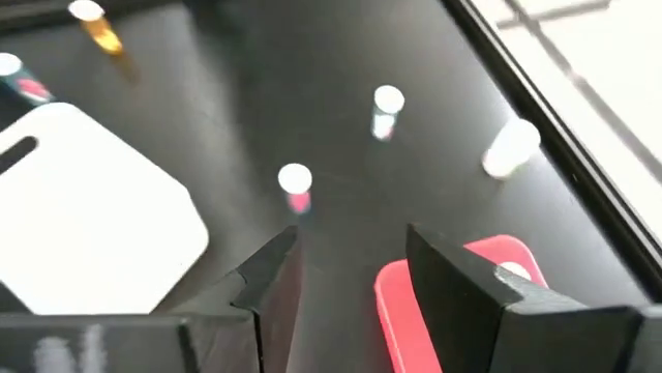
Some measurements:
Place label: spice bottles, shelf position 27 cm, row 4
The point at (328, 198) vs the spot @ (503, 247): is the first one nearer the camera? Yes or no? Answer: no
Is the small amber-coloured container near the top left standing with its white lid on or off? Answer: Its white lid is on.
What distance separates the bottle @ (295, 178) from the camera? A rough figure will do. Answer: about 301 millimeters
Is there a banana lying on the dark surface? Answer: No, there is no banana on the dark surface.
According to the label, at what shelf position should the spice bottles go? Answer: 27 cm
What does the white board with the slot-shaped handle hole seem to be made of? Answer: Plastic
